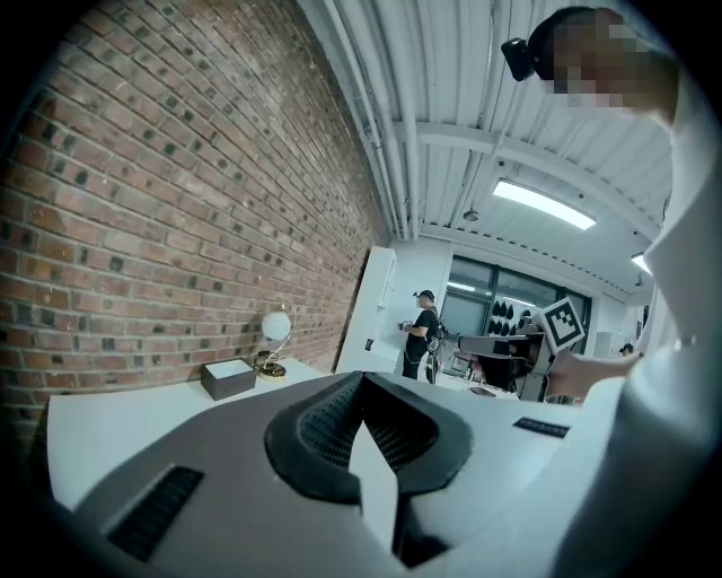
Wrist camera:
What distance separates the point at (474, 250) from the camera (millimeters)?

2648 millimeters

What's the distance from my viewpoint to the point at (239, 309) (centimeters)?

66.0 centimeters

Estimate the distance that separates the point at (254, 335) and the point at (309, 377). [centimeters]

38.6 centimeters

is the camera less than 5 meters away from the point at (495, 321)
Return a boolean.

true

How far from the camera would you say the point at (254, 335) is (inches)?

30.0 inches

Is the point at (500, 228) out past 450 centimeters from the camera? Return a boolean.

false

